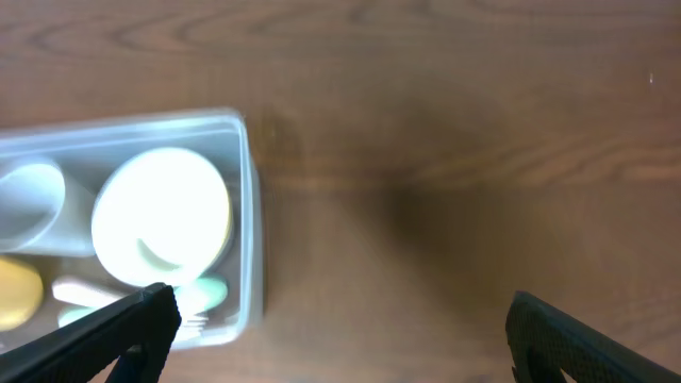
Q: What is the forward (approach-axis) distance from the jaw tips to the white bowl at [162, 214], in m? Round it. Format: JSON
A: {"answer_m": 0.21}
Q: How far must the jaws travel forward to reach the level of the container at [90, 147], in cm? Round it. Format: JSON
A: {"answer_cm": 22}
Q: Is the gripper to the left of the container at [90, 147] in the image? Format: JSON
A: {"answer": false}
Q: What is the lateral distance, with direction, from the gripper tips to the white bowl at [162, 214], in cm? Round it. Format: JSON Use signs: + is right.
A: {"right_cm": -17}
